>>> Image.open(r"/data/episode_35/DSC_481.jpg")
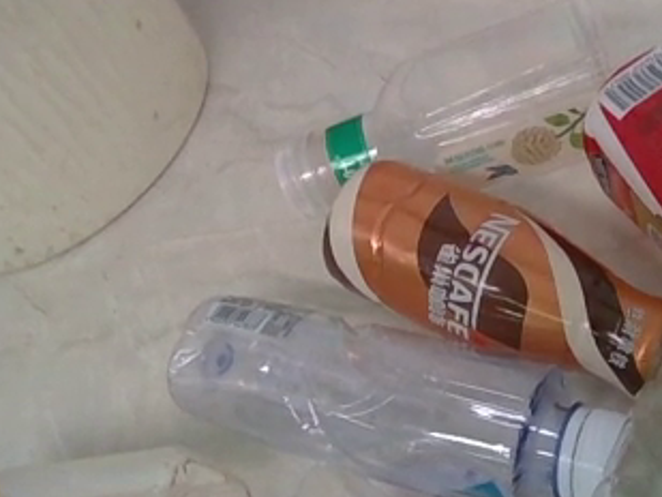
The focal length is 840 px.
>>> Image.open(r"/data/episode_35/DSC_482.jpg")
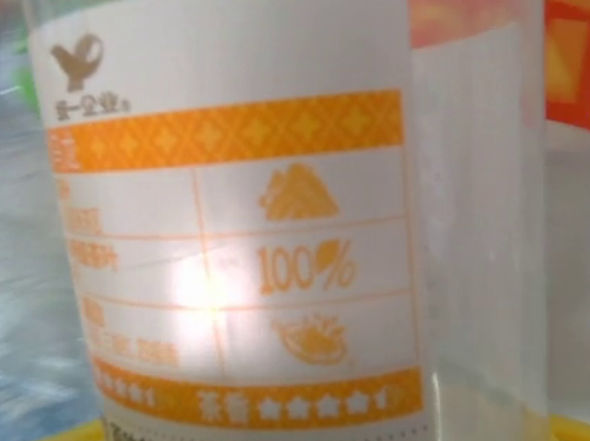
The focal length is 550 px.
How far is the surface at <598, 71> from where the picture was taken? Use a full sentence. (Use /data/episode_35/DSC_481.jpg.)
The camera depth at the surface at <598, 71> is 13.1 inches.
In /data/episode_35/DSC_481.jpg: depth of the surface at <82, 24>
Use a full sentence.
Relative to the camera, the surface at <82, 24> sits at a depth of 17.1 inches.
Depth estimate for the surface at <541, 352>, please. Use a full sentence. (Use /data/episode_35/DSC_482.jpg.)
Seen from the camera, the surface at <541, 352> lies at a depth of 5.8 inches.
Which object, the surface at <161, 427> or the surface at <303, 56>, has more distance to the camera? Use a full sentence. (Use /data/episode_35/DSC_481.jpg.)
Of the surface at <161, 427> and the surface at <303, 56>, the more distant from the viewpoint is the surface at <303, 56>.
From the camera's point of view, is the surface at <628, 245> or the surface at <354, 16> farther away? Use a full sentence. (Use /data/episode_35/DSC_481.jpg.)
Of the surface at <354, 16> and the surface at <628, 245>, the camera is farther from the surface at <354, 16>.
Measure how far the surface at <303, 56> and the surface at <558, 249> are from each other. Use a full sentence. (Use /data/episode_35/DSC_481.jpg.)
Measured point to point, the surface at <303, 56> and the surface at <558, 249> are 10.4 inches apart.
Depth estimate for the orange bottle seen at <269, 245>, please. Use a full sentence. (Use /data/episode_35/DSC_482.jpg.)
The z-distance from the camera to the orange bottle seen at <269, 245> is 2.2 inches.
